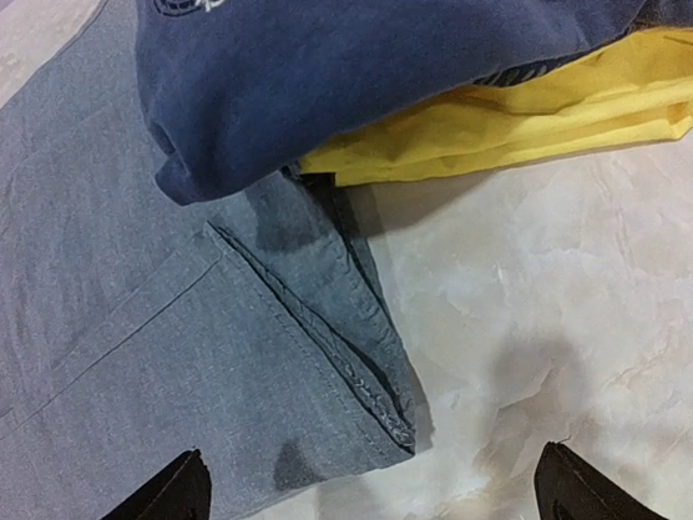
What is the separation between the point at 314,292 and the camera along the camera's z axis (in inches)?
6.66

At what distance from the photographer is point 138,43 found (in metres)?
0.12

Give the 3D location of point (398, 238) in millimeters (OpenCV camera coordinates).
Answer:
(21, -9, 171)

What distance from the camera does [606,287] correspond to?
0.15 metres

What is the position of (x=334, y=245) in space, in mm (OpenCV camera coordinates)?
(-5, -6, 170)

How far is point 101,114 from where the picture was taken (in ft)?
0.71

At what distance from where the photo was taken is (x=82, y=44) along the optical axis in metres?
0.24

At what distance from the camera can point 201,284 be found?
0.18 metres

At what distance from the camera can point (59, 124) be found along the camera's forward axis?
227 mm

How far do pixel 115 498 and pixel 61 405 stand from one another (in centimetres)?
5.4

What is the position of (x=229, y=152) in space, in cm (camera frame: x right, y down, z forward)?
(-3.1, -2.9, 10.9)

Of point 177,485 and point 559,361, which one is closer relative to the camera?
point 177,485

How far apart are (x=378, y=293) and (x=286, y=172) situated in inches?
2.49

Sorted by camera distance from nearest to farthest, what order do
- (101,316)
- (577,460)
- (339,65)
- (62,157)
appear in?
(577,460) < (339,65) < (101,316) < (62,157)

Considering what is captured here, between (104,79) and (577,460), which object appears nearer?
(577,460)

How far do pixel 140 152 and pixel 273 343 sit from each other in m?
0.13

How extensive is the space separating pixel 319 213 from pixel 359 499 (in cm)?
11.7

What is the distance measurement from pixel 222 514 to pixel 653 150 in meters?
0.26

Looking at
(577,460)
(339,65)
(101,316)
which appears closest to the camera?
(577,460)

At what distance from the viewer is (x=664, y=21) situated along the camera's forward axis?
0.11 metres

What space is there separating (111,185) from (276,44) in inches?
6.07

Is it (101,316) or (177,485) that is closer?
(177,485)

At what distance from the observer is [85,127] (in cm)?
21.8
